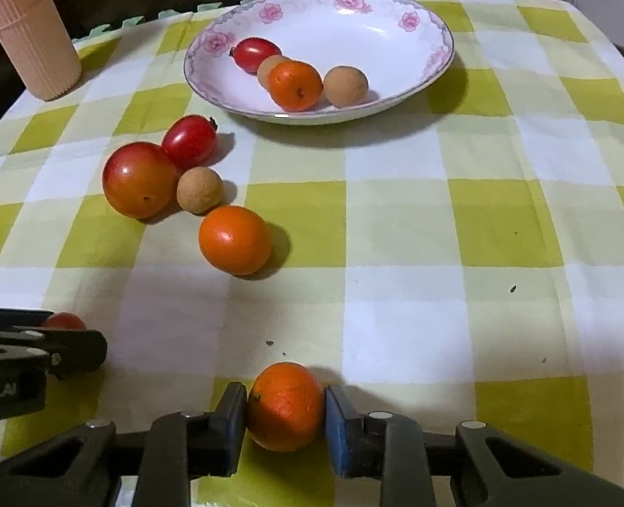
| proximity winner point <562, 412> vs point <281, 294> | Point <562, 412> |
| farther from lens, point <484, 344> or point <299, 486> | Point <484, 344> |
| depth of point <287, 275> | 0.206 meters |
